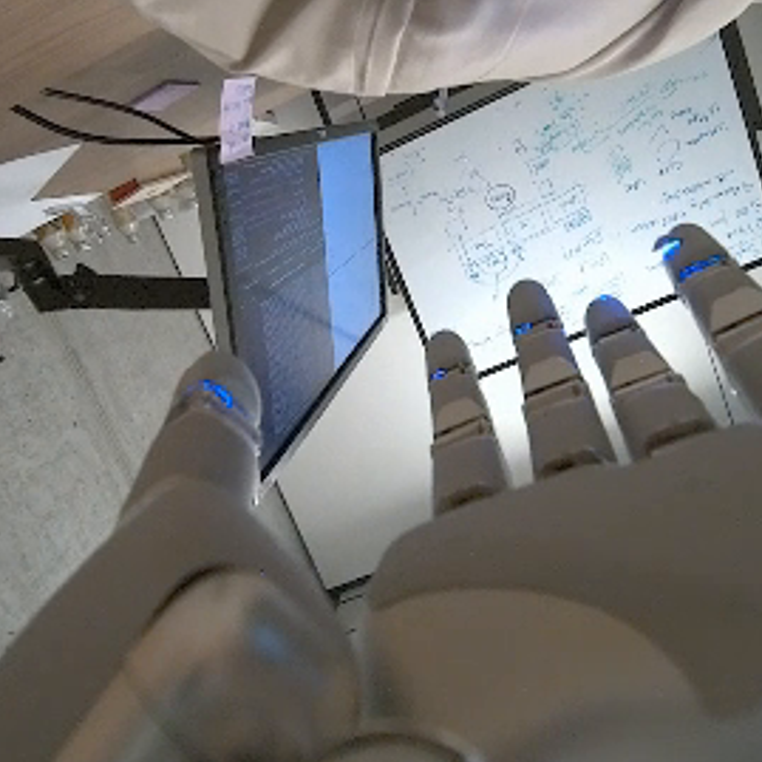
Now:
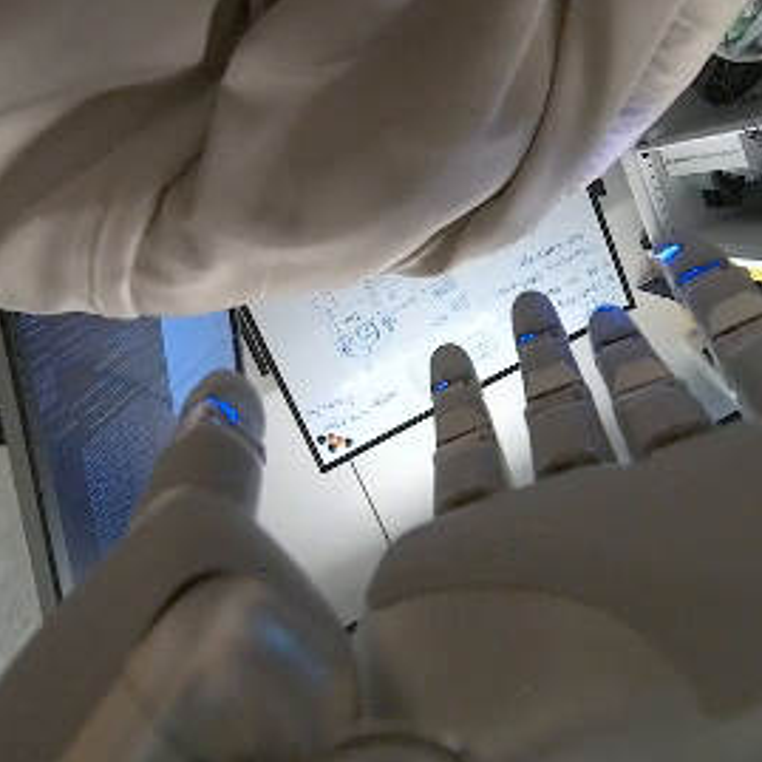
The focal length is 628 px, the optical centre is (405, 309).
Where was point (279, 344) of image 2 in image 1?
[408, 264]
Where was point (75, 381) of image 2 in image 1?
[258, 242]
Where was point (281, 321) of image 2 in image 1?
[413, 240]
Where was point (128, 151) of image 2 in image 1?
out of view
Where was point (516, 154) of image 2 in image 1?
out of view
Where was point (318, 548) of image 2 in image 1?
hidden
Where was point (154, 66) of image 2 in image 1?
out of view
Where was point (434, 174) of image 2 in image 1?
out of view
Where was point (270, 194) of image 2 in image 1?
out of view
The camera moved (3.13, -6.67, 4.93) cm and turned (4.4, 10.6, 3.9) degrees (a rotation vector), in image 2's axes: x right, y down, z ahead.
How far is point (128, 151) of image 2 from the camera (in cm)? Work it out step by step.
In image 1: out of view, so can't triangulate
Estimated depth ≈ 17.2 cm
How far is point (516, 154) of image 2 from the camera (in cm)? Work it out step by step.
In image 1: out of view, so can't triangulate
Estimated depth ≈ 15.1 cm
